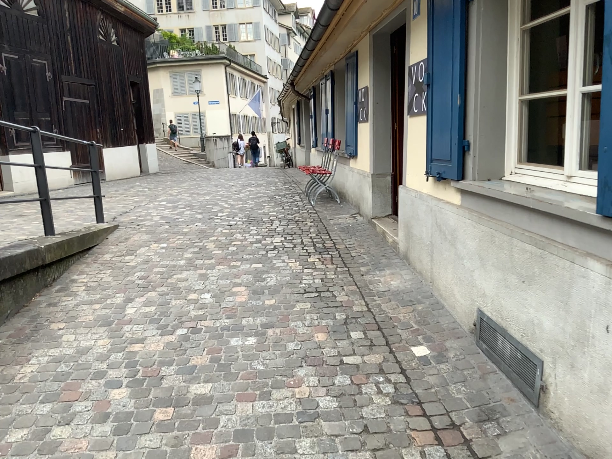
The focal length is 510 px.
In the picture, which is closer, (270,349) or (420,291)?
(270,349)

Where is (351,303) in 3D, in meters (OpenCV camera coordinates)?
(0.36, 0.52, 3.61)

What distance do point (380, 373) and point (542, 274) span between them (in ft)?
3.28

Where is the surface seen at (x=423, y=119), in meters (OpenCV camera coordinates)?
(0.88, -0.79, 3.65)

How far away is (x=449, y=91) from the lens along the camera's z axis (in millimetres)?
3088

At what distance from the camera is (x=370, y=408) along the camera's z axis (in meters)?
2.40

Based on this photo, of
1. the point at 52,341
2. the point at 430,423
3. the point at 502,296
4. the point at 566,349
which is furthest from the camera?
the point at 52,341

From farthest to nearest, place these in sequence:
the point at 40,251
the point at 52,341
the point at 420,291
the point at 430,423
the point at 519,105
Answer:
the point at 40,251 → the point at 420,291 → the point at 52,341 → the point at 519,105 → the point at 430,423

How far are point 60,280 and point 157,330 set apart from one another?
151 centimetres

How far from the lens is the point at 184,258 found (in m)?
4.82

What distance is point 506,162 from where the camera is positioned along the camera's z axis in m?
2.98

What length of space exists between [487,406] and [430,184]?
1597 millimetres

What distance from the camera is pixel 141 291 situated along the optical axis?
3.97m

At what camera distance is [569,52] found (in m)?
2.31

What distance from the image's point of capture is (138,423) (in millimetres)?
2342

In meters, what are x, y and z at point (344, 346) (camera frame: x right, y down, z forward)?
(0.26, 0.69, 3.00)

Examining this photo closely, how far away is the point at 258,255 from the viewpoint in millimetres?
4844

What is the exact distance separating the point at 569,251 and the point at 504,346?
2.46 ft

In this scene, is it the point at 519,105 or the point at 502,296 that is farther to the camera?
the point at 519,105

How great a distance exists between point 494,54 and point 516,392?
1799mm

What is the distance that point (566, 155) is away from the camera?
2.34 meters

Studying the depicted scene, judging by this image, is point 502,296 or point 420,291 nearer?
point 502,296

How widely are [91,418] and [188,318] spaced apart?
1.14m
